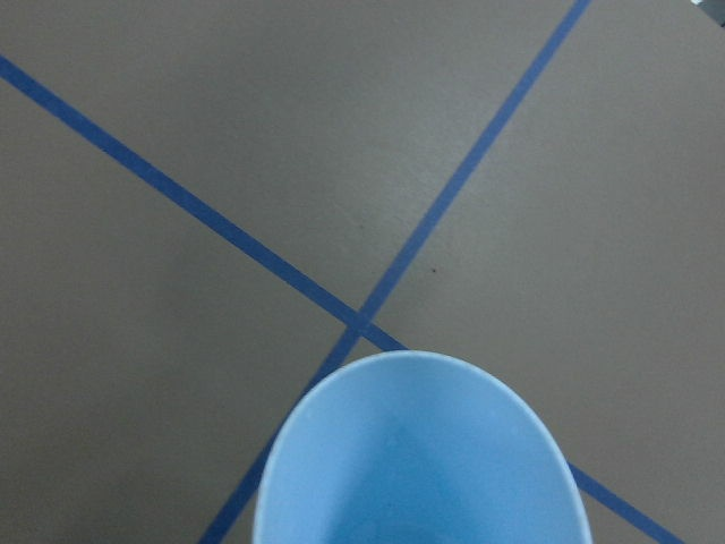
**Along the viewing direction, how far away is the surface at (647, 52)?**
40.7 cm

**i need the depth for the surface at (228, 389)**
29.0 cm

**What distance is the surface at (247, 119) from the camera at?**
32.2 cm

**How much distance lies between the surface at (228, 389) and the surface at (313, 405), point to point?**
15.4 cm

